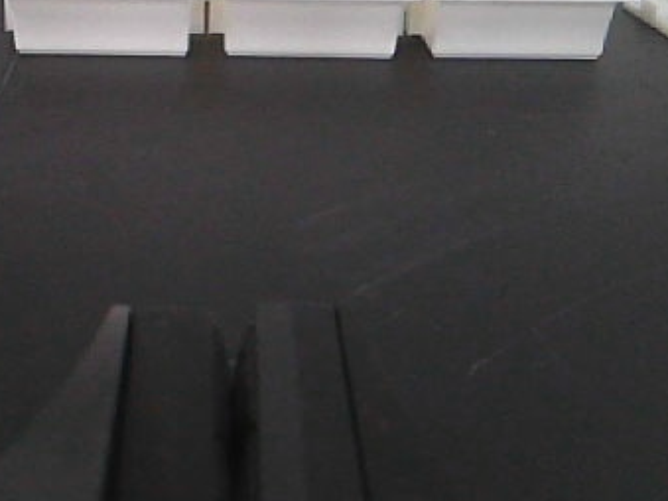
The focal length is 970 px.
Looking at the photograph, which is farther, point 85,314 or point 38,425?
point 85,314

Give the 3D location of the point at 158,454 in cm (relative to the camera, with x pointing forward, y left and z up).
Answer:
(9.2, 1.6, -1.9)

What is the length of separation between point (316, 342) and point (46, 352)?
12.30 inches

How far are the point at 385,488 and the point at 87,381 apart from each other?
1.26 inches

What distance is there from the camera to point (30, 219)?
48.3 centimetres

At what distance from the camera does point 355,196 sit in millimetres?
532

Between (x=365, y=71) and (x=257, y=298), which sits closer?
(x=257, y=298)

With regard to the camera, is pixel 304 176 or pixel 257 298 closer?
pixel 257 298

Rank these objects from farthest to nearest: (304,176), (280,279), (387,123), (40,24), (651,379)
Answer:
(40,24) > (387,123) > (304,176) > (280,279) > (651,379)

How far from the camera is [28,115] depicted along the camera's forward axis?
1.940 feet

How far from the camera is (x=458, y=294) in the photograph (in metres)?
0.459

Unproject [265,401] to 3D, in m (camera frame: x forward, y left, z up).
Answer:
(0.096, 0.007, -0.014)

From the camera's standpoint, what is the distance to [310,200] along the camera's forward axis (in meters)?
0.524

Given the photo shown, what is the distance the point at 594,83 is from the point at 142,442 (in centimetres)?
65.9

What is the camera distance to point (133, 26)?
0.678 meters

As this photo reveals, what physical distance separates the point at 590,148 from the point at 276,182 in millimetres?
200

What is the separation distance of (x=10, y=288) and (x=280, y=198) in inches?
6.12

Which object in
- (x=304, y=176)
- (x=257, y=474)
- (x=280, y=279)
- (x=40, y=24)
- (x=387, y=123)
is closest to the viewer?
(x=257, y=474)

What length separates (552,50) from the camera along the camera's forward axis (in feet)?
2.419

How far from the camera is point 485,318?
1.459 ft

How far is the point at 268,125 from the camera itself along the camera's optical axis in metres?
0.606

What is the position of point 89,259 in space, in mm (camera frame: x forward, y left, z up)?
(457, 115, -5)

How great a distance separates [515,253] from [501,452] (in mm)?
144
